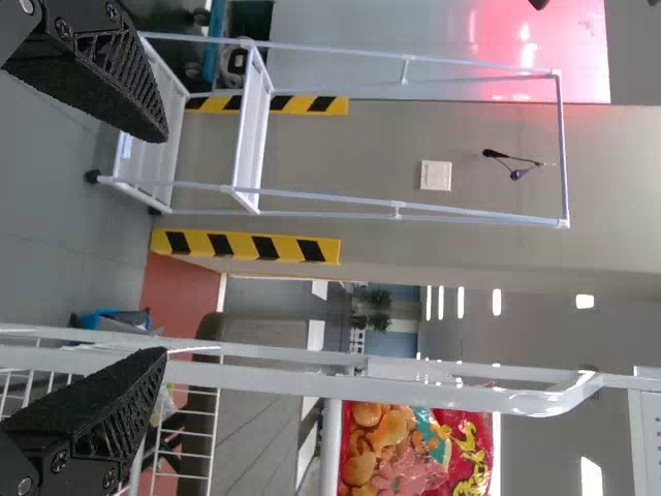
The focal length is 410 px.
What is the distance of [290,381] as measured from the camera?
0.283 meters

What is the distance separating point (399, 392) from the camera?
0.899 ft

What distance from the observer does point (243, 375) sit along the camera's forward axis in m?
0.282
